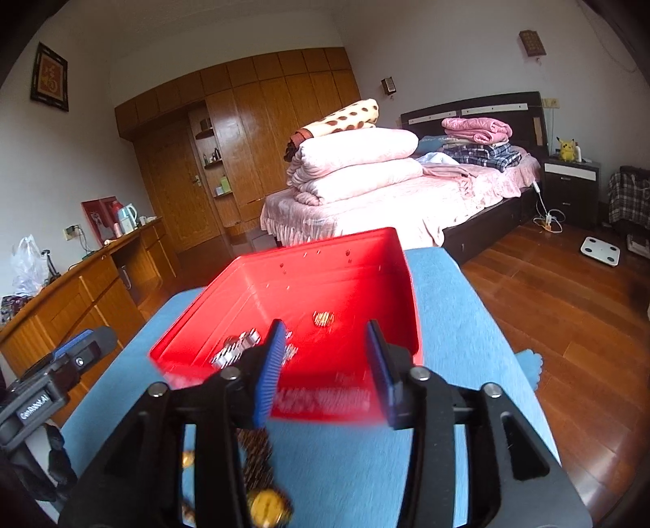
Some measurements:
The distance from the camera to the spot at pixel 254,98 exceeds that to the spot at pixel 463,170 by 164.7 centimeters.
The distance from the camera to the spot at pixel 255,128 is 298.6 centimeters.
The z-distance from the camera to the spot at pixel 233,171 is 307.9 centimeters.
